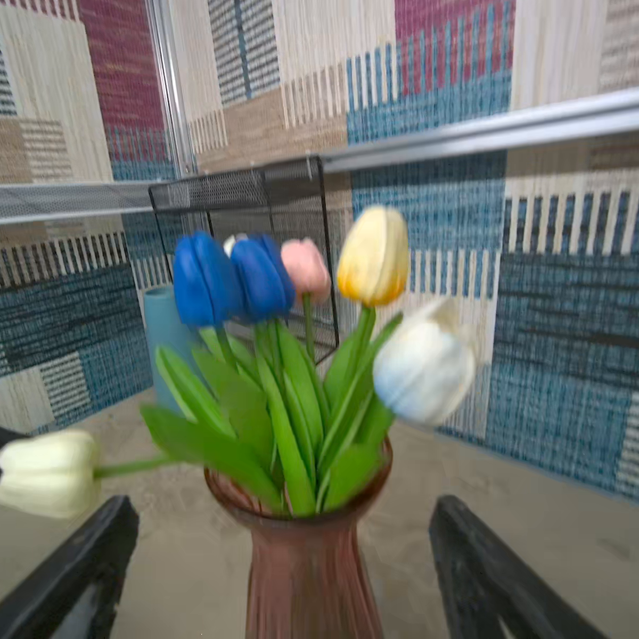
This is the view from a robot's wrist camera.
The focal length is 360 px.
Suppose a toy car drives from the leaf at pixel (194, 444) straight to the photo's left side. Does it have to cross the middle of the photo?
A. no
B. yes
A.
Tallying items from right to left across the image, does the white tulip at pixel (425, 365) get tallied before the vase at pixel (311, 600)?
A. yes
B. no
A.
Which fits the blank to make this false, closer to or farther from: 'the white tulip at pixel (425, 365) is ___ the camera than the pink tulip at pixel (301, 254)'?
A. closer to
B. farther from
B.
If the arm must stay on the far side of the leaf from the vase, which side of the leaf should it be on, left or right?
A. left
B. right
A.
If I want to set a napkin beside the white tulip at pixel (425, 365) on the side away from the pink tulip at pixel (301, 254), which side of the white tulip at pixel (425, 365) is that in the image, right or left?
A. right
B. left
A.
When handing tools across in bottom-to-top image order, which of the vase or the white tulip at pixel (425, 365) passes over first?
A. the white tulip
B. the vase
B.
